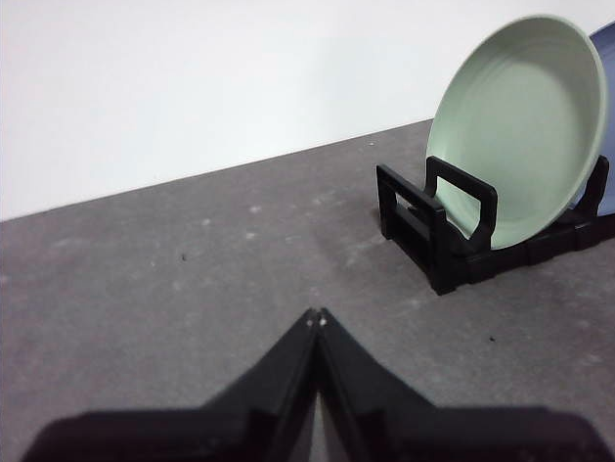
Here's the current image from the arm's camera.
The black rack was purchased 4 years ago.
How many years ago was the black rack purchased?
The black rack was purchased 4 years ago.
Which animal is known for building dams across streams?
The beaver is known for building dams across streams.
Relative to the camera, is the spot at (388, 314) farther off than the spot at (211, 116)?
Nope.
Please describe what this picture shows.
The picture shows a dark grey surface against a white background, with a black rack holding dishes on the right and a dark gripper at the bottom edge.
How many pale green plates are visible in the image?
One plate.
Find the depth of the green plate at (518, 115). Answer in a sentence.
The distance between the lens and the green plate at (518, 115) is 39.0cm.
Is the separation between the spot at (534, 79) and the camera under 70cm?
Yep.
